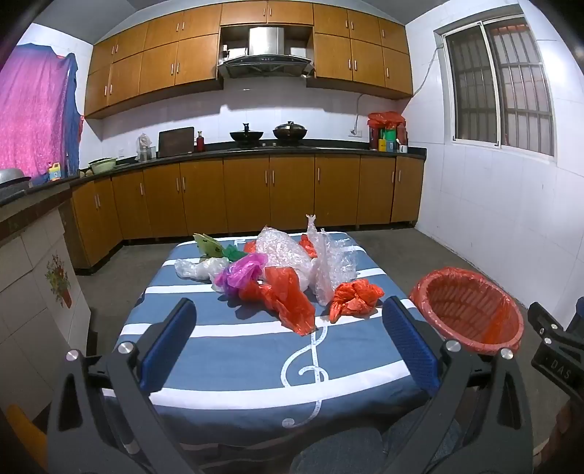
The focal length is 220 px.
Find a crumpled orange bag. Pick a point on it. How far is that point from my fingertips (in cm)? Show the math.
Where the fingertips would meet: at (290, 296), depth ≈ 13.1 cm
Crumpled orange bag: at (354, 299), depth ≈ 36.6 cm
Forward = object depth − fingertip depth = 36.6 − 13.1 = 23.5 cm
Right of the fingertips ≈ 11.0 cm
Down from the fingertips ≈ 7.1 cm
Total distance = √(forward² + right² + down²) = √(23.5² + 11.0² + 7.1²) = 26.9 cm
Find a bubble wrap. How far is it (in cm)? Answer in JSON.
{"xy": [292, 259], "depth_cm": 41.8}
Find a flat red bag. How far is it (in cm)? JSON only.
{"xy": [288, 299], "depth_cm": 33.3}
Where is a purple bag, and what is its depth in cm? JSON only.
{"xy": [243, 272], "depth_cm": 35.8}
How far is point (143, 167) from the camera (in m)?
1.574
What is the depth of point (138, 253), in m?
1.669
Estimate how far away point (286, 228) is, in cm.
198.2
